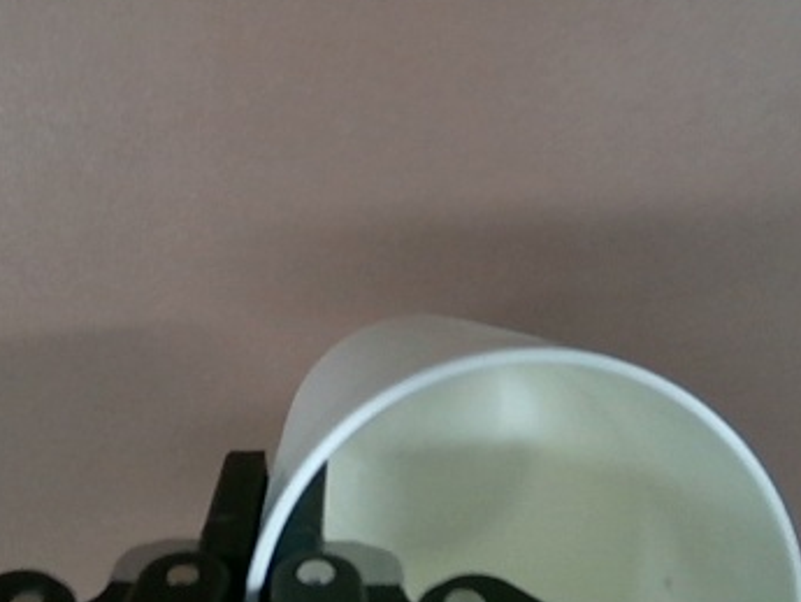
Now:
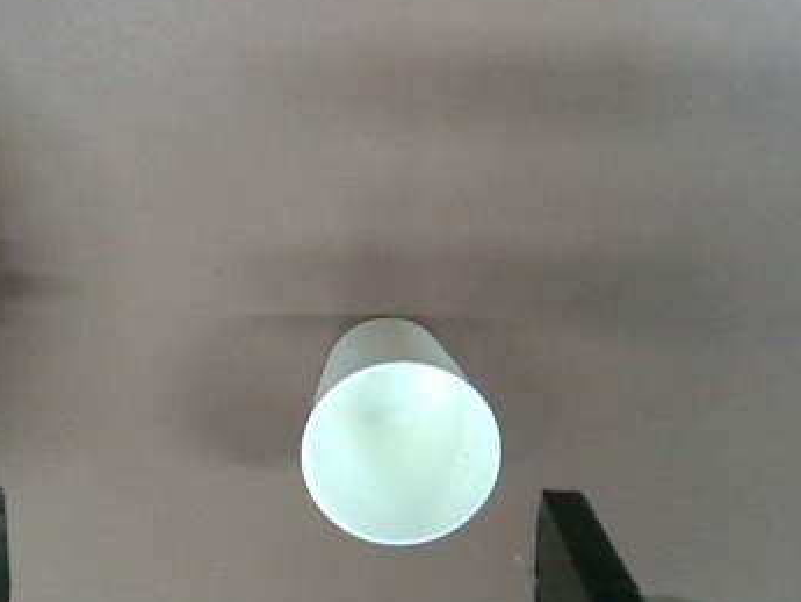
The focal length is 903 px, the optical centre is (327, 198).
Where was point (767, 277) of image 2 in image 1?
[641, 282]
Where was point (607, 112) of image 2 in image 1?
[391, 74]
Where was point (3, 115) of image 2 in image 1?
out of view
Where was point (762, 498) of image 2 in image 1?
out of view
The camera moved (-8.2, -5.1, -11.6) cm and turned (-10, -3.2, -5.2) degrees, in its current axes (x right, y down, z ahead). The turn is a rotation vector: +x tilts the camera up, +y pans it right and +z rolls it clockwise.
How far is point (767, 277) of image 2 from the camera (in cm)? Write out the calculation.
Match in image 1: (641, 282)
Lens distortion: small
Without the rotation = (641, 282) rotated by (10, 3.2, 5.2) degrees = (696, 155)
Disparity in y = 155 − 277 = -122 px
Pixels from centre = 155 − 198 = -43 px
Depth = (focal length × move down − pixels from centre × move ahead) ÷ disparity = (903 × (-5.1) − (-43) × (-11.6)) ÷ (-122) = (-4605.3 − 498.8) ÷ (-122) = -5104.1 ÷ (-122) = 41.8 cm
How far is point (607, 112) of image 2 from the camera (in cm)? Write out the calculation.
Match in image 1: (391, 74)
Lens distortion: small
Without the rotation = (391, 74) rotated by (10, 3.2, 5.2) degrees = (465, -84)
Disparity in y = -84 − 112 = -196 px
Pixels from centre = -84 − 198 = -282 px
Depth = (focal length × move down − pixels from centre × move ahead) ÷ disparity = (903 × (-5.1) − (-282) × (-11.6)) ÷ (-196) = (-4605.3 − 3271.2) ÷ (-196) = -7876.5 ÷ (-196) = 40.2 cm
